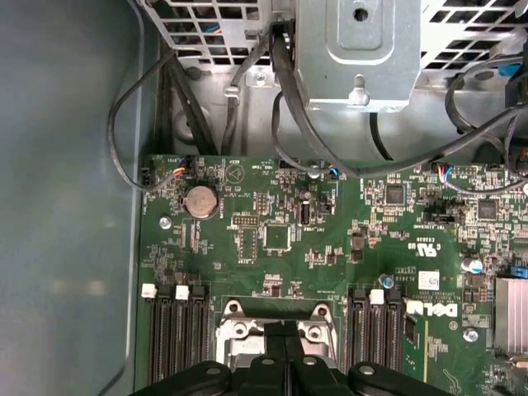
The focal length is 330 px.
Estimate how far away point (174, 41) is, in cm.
19.0
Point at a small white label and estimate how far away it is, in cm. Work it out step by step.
Location: (427, 278)
Edge pixels: (418, 280), (439, 280)
Size in the image = 439 - 418 = 21 px
True size ~ 1.3 cm
Distance from the camera = focal length * true size / size in the image = 330 * 1.3 / 21 = 20.4 cm
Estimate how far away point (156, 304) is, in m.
0.204
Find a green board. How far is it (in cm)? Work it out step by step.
Location: (367, 228)
Edge pixels: (140, 237), (493, 289)
Size in the image = sqrt((493 - 140)**2 + (289 - 237)**2) = 357 px
True size ~ 22.6 cm
Distance from the camera = focal length * true size / size in the image = 330 * 22.6 / 357 = 20.9 cm
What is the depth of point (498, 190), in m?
0.203
